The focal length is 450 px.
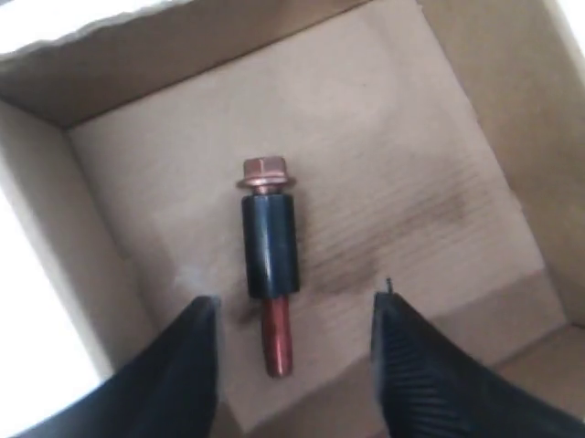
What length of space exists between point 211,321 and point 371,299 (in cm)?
6.4

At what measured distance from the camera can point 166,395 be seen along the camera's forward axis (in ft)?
0.238

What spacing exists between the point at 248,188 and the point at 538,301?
10.7 cm

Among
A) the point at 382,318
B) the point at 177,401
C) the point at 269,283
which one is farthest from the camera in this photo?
the point at 269,283

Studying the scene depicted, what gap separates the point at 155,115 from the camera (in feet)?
0.460

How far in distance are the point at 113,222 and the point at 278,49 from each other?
0.248ft

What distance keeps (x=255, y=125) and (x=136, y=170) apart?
0.040m

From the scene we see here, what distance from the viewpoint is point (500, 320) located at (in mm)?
155

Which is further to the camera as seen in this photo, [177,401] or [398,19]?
[398,19]

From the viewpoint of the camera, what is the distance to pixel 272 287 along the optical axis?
13.1 cm

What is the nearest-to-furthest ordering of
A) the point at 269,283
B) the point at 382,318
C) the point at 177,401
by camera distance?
the point at 177,401 < the point at 382,318 < the point at 269,283

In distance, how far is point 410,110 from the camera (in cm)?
15.4

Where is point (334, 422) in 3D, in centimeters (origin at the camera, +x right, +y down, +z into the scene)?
(1.3, 7.2, 14.7)

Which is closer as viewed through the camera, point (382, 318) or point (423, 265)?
point (382, 318)

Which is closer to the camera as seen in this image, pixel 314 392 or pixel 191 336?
pixel 191 336

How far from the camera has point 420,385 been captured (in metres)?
0.081

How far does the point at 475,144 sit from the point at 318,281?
7.2 cm

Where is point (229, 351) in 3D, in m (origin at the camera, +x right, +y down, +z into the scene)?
(-0.020, 0.047, 0.141)

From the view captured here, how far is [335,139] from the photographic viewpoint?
15.0 cm

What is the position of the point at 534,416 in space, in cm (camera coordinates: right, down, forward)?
(3.4, 3.1, 6.4)

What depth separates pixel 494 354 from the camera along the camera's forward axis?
15.6cm

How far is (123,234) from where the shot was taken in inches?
5.43
